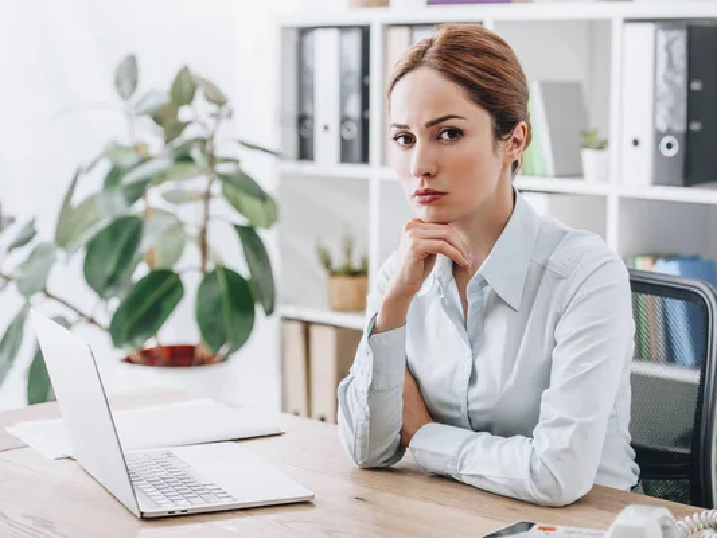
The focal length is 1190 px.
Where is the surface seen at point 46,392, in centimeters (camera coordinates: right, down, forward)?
(-81, 32, 309)

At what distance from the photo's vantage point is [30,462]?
5.67 ft

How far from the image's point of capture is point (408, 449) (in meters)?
1.79

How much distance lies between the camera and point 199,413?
194cm

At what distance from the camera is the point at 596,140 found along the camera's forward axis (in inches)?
119

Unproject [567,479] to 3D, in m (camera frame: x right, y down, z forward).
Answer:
(0.27, 0.27, 1.53)

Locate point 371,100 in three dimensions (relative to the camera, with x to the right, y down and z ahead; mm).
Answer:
(38, -471, 3328)

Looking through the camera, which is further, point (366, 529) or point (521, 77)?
point (521, 77)

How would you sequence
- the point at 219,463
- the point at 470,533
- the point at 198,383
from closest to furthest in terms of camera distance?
1. the point at 470,533
2. the point at 219,463
3. the point at 198,383

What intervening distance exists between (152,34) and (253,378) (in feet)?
3.84

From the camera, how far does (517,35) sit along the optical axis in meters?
3.17

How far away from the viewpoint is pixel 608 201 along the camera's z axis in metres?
2.89

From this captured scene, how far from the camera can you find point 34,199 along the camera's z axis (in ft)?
11.2

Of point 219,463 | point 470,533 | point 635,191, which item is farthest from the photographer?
point 635,191

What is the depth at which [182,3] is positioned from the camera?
3763mm

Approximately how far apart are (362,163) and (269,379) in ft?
2.95

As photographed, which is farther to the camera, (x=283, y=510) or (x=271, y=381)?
(x=271, y=381)

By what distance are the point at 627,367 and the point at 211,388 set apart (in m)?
1.76

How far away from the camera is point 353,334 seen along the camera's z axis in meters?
3.49

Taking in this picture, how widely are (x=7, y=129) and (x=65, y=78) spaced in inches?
9.3

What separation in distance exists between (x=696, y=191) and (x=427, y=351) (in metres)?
1.14

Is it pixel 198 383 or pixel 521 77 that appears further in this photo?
pixel 198 383

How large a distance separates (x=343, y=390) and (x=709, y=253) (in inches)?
62.0
